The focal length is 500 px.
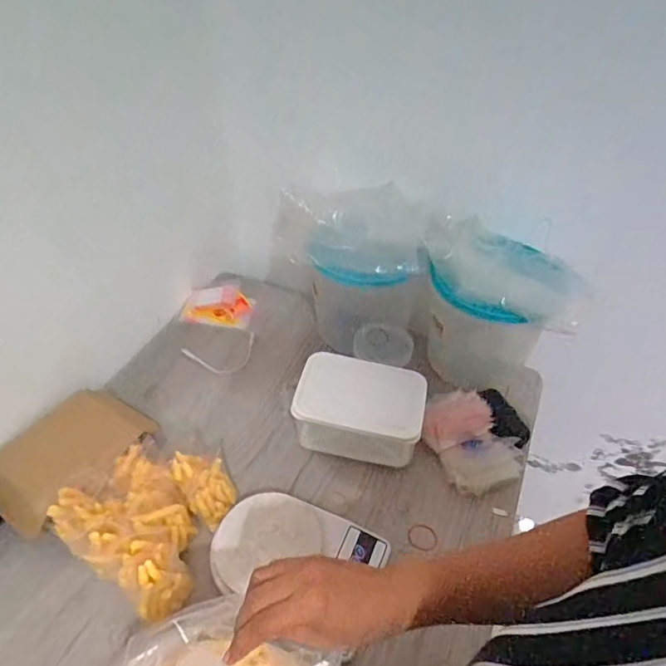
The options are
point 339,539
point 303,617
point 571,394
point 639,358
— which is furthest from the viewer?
point 571,394

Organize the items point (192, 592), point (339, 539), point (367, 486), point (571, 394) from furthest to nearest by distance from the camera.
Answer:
point (571, 394)
point (367, 486)
point (339, 539)
point (192, 592)

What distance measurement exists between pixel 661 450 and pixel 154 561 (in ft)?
3.35

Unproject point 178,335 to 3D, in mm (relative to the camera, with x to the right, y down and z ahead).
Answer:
(-289, 4, 929)

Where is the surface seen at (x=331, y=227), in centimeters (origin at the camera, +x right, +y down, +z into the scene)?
(-0.2, -16.7, 79.0)

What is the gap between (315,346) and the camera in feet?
3.14

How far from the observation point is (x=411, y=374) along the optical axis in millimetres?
771

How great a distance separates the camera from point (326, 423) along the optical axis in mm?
710

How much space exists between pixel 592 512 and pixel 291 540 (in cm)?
37.4

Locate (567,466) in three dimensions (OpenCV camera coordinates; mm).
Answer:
(564, 320, 1192)

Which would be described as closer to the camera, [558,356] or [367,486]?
[367,486]

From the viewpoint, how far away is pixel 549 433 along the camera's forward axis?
1.14 meters

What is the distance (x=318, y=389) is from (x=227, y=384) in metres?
0.22

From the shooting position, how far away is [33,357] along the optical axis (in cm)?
82.0

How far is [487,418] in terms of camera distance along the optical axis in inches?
30.97

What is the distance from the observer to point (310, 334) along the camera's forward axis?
37.79 inches

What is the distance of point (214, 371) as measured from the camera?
2.927 ft

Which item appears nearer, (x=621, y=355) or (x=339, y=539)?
(x=339, y=539)

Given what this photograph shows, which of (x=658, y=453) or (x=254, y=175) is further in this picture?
(x=658, y=453)

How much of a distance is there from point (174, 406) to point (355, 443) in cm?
30.4

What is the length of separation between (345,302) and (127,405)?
39.4 cm

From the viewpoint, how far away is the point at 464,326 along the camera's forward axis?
859mm

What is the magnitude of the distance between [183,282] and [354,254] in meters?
0.34
